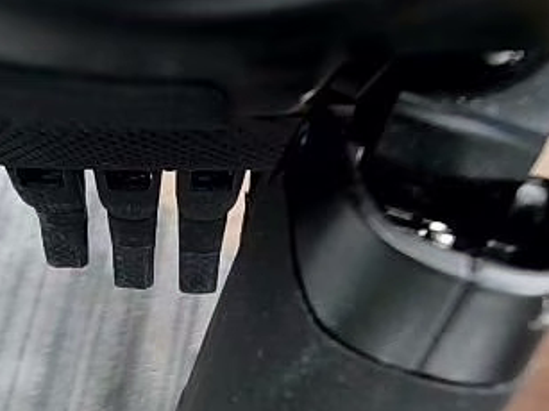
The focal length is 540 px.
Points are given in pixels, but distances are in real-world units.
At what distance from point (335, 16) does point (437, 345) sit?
0.03m

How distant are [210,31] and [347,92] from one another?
0.02 m

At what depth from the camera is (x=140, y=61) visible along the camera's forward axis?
0.05 meters

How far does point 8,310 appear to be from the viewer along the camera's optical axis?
0.54 meters

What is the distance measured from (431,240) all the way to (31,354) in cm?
57.8

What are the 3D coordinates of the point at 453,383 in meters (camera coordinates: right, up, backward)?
(0.017, -0.017, -0.055)

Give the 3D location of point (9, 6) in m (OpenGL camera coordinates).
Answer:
(-0.022, 0.017, -0.046)

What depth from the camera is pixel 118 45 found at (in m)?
0.05

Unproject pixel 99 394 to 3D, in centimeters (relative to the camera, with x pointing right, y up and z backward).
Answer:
(-19.2, -20.9, -56.2)

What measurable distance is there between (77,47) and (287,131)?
37 mm

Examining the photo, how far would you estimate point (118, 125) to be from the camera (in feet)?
0.21

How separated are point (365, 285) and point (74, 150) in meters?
0.06

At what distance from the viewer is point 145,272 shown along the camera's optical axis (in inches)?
7.36

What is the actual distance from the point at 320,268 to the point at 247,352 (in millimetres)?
14

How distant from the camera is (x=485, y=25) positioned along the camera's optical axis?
54 mm

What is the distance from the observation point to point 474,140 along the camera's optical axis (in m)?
0.06

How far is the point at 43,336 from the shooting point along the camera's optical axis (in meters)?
0.55

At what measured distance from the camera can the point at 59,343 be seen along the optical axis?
55.8 cm
